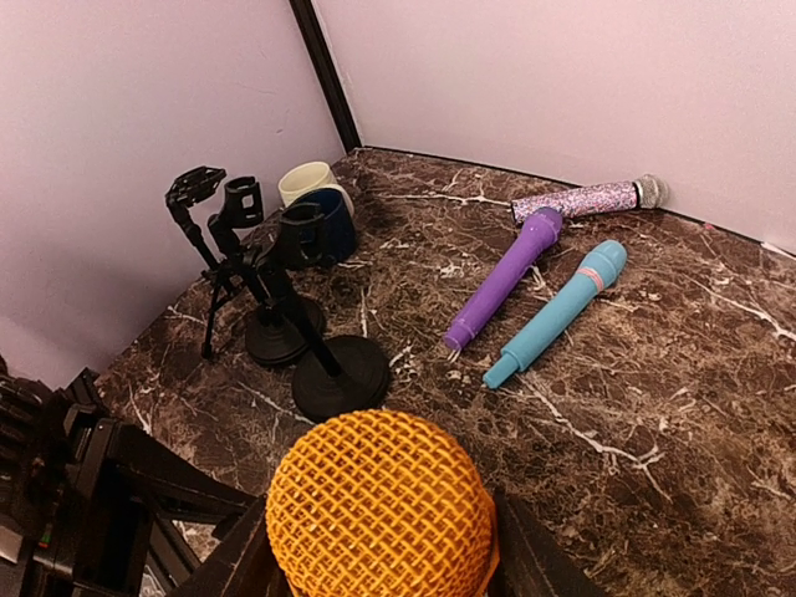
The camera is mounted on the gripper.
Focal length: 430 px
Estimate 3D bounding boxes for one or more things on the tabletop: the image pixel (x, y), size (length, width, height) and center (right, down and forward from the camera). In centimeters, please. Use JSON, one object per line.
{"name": "blue microphone", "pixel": [603, 265], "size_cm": [22.8, 3.6, 4.3], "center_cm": [17.6, 1.7, 43.8]}
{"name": "purple microphone", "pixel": [540, 230], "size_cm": [22.4, 3.7, 4.7], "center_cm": [13.0, -2.3, 48.8]}

